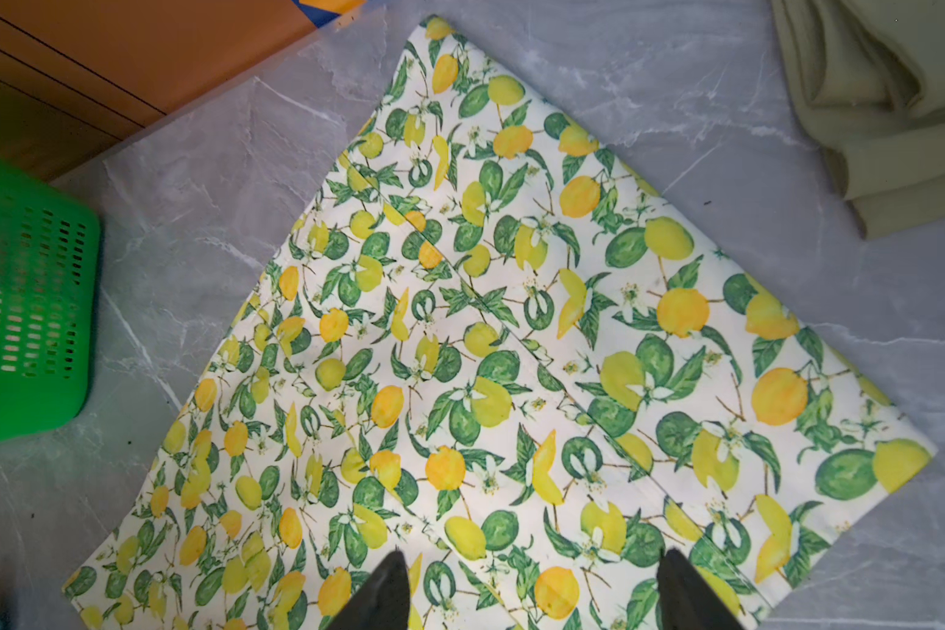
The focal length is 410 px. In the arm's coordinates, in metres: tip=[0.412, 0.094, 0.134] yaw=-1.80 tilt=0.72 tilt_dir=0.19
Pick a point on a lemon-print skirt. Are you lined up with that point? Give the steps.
Lemon-print skirt: at (504, 383)
Where the gripper would land if lowered straight down: (611, 497)
Offset right in the image: about -0.055 m
Offset up in the image: about 0.051 m
Image right, in the arm's axes = (cos(yaw), sin(yaw)) = (cos(-1.80), sin(-1.80)) = (-0.227, -0.974)
Image up, in the arm's axes = (-sin(yaw), cos(yaw)) = (0.974, -0.227)
Move = offset right * image right + offset up * image up = -0.055 * (-0.227, -0.974) + 0.051 * (0.974, -0.227) = (0.062, 0.042) m
New position = tip + move = (0.412, 0.094) + (0.062, 0.042) = (0.474, 0.136) m
Distance to move = sqrt(0.062^2 + 0.042^2) = 0.075 m
Lined up (within 0.02 m)? 0.075 >= 0.02, so no
